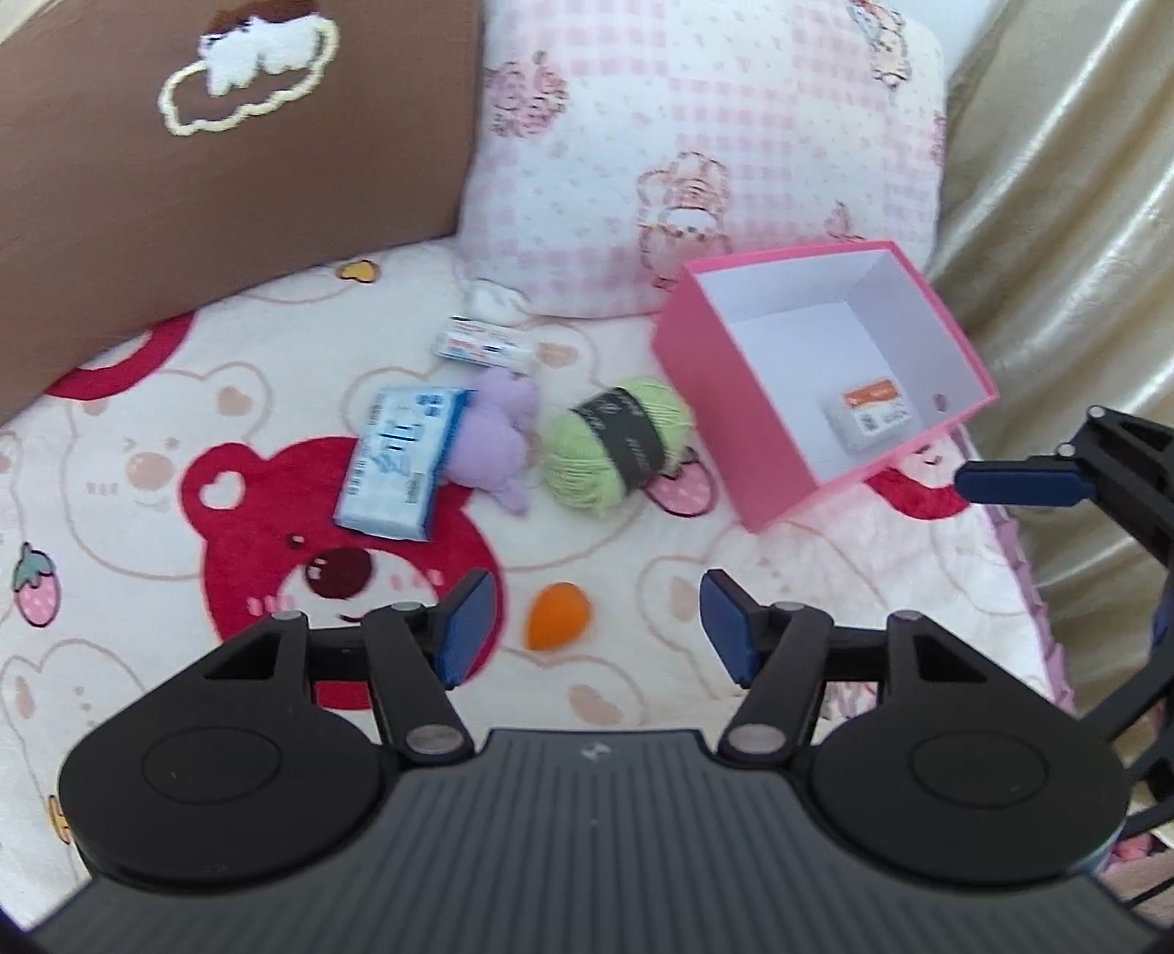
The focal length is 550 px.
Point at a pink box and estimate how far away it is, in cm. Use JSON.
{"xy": [760, 339], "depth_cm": 53.3}
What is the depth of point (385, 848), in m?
0.042
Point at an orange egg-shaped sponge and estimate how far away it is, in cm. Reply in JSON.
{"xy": [560, 614], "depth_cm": 35.8}
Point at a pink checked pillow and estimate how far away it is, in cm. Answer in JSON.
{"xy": [646, 133], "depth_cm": 42.2}
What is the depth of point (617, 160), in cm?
42.8
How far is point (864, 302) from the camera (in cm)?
56.5
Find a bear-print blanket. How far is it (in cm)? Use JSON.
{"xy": [169, 492], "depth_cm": 34.4}
